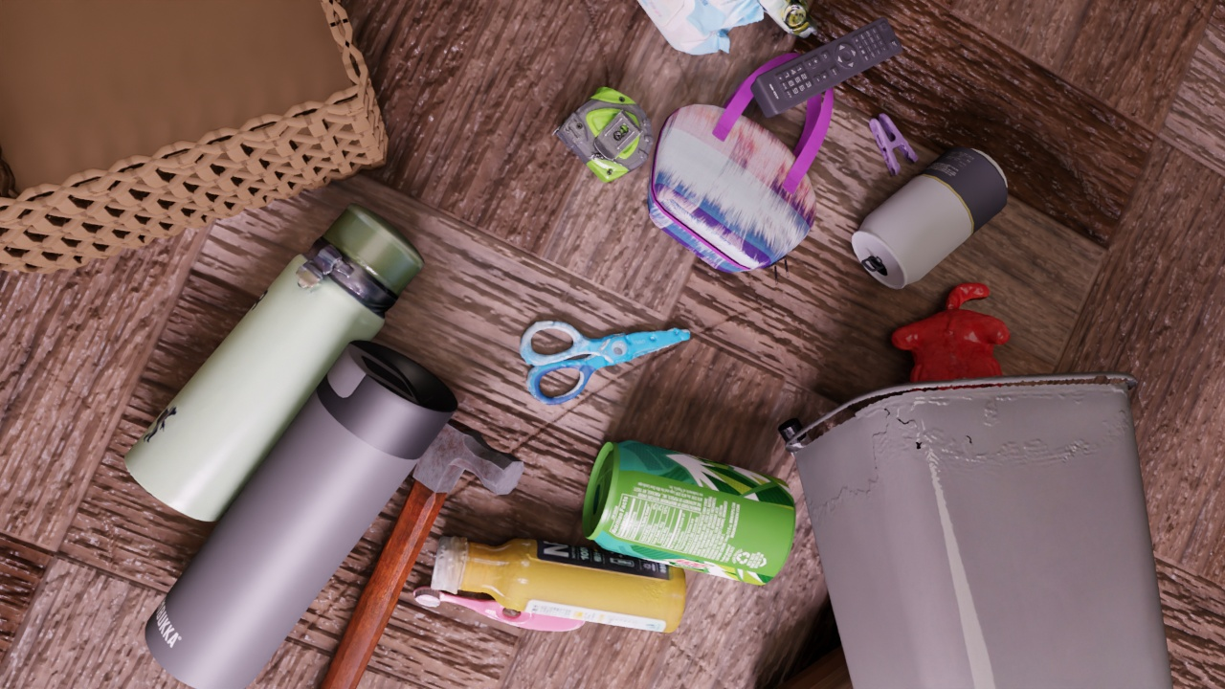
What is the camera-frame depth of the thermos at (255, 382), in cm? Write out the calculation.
Edges: (393, 226), (157, 498)
Real size across the line of sight ≈ 24.6 cm
Size in pixels = sqrt((393 - 157)^2 + (498 - 226)^2) = 360 px
Focal length ≈ 880 px
Distance = focal length * real size / size in pixels = 880 * 24.6 / 360 = 60.1 cm
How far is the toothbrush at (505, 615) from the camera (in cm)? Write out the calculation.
Edges: (412, 593), (575, 629)
Real size across the line of sight ≈ 12.8 cm
Size in pixels = sqrt((575 - 412)^2 + (629 - 593)^2) = 167 px
Distance = focal length * real size / size in pixels = 880 * 12.8 / 167 = 67.4 cm
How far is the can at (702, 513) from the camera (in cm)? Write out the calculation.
Edges: (586, 487), (795, 535)
Real size across the line of sight ≈ 16.1 cm
Size in pixels = sqrt((795 - 586)^2 + (535 - 487)^2) = 214 px
Distance = focal length * real size / size in pixels = 880 * 16.1 / 214 = 66.2 cm
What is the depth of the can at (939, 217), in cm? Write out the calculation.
Edges: (866, 270), (994, 162)
Real size across the line of sight ≈ 13.3 cm
Size in pixels = sqrt((994 - 866)^2 + (270 - 162)^2) = 167 px
Distance = focal length * real size / size in pixels = 880 * 13.3 / 167 = 70.1 cm
